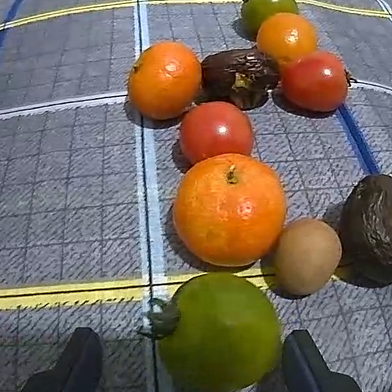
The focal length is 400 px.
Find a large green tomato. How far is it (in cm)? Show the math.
Pixel: (218, 332)
Edges: (165, 368), (269, 299)
Apparent span = √((269 - 165)² + (368 - 299)²) = 125 px
Real span ≈ 3.5 cm
Distance from the camera = focal length × real span / apparent span = 400 × 3.5 / 125 = 11.2 cm
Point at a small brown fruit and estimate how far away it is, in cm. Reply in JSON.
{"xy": [308, 257], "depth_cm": 12.9}
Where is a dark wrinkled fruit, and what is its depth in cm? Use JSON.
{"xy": [381, 222], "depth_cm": 12.8}
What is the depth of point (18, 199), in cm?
16.6
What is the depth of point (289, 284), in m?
0.134
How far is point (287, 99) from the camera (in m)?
0.201
